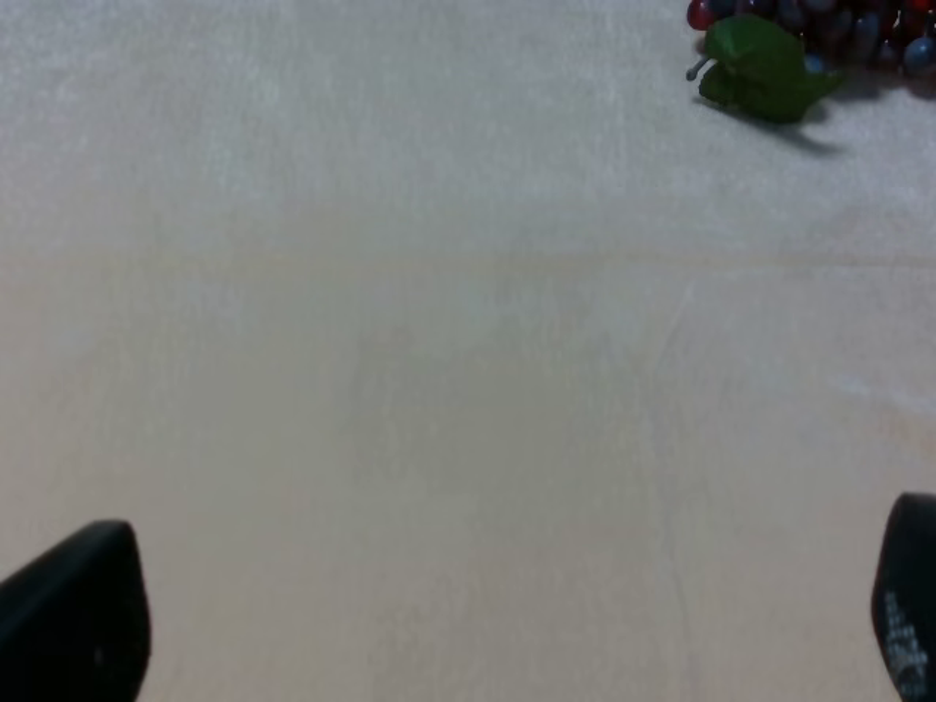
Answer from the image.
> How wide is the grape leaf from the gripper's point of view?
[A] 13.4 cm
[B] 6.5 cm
B
